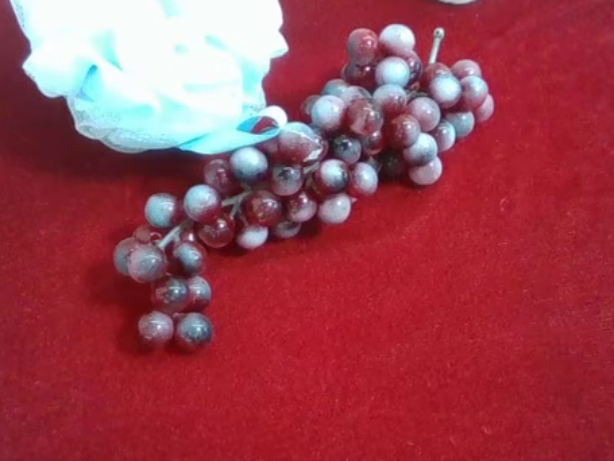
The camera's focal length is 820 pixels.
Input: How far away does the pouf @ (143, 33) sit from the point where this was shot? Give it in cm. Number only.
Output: 41.1
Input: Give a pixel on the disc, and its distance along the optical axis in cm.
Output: Can't see any disc.
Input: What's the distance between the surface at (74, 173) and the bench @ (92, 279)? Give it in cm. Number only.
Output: No bench in this image.
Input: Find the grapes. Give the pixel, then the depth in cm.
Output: (312, 174), 41.6 cm
